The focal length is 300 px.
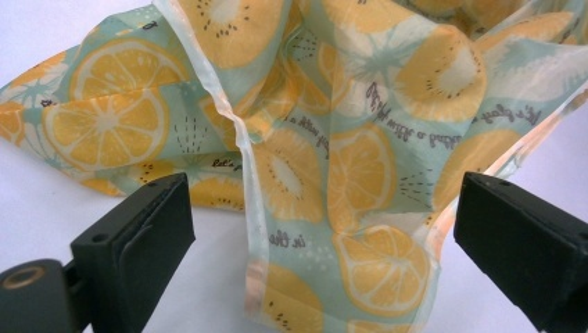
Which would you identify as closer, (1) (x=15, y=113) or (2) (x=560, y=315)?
(2) (x=560, y=315)

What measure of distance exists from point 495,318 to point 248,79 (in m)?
0.198

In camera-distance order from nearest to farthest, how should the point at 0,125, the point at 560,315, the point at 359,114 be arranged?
the point at 560,315 < the point at 359,114 < the point at 0,125

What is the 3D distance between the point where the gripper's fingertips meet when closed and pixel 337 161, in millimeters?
19

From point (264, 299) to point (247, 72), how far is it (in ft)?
0.307

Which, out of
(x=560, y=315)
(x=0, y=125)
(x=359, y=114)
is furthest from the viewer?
(x=0, y=125)

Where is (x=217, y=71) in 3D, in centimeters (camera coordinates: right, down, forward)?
(-3.3, -4.0, 12.6)

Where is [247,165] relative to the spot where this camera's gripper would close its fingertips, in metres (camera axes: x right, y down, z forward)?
(-0.028, -0.008, 0.004)

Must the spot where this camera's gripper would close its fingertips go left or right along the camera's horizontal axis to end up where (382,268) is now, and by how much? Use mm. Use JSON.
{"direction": "right", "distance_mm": 26}

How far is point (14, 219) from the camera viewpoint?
13.9 centimetres

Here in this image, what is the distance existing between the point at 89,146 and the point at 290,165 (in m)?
0.092

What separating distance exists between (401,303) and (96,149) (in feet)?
0.484

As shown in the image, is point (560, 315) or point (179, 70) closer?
point (560, 315)

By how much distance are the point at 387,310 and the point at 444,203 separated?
49 mm

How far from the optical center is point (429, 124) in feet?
0.390

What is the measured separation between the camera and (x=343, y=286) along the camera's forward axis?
116 mm

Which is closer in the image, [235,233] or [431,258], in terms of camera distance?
[431,258]

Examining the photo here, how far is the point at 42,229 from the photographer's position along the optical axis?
14.0 cm

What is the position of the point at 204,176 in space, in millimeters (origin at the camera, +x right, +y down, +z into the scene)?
(-46, 5, 155)

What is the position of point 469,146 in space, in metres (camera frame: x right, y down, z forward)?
(0.070, -0.008, 0.119)

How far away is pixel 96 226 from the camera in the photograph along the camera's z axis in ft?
0.207

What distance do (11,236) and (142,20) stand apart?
0.116m

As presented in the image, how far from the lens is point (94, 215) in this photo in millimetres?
147

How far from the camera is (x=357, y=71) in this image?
0.108 m

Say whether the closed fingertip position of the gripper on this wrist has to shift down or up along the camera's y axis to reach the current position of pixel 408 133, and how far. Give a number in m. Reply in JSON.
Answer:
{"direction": "up", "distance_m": 0.021}

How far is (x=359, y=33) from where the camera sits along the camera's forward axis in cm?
10.3

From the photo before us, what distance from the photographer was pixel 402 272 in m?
0.123
